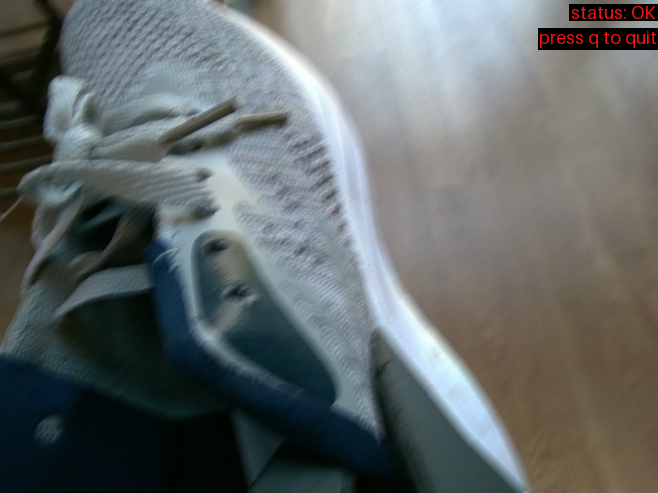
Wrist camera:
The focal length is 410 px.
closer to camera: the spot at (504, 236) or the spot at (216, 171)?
the spot at (216, 171)
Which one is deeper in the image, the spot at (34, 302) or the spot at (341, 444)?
the spot at (34, 302)
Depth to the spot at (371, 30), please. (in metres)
0.813 m
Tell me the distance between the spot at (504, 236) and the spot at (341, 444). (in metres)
0.566 m
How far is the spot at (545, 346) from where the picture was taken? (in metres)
0.504 m
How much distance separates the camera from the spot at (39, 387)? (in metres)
0.094 m
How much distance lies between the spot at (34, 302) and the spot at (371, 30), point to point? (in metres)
0.863 m
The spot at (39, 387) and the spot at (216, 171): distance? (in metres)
0.065 m
